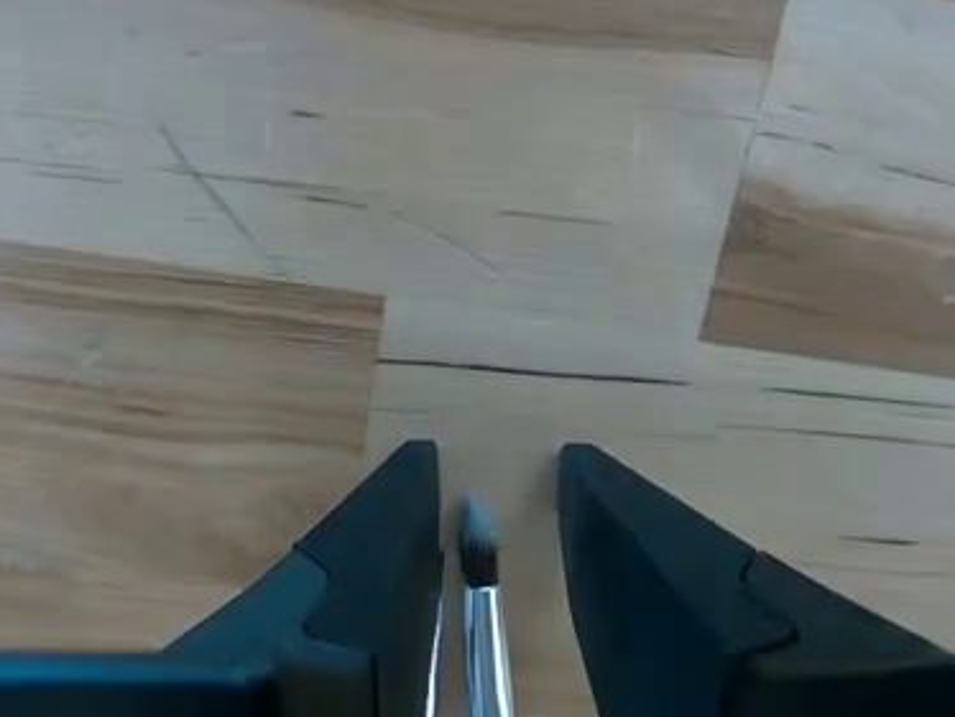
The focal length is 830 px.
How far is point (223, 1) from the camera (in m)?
0.09
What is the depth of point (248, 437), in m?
0.11
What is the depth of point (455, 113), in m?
0.10
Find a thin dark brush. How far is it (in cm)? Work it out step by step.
Location: (476, 539)
Edges: (478, 501), (478, 585)
Size in pixels = 585 - 501 = 84 px
Real size ≈ 1.1 cm
Distance = focal length * real size / size in pixels = 830 * 1.1 / 84 = 10.9 cm
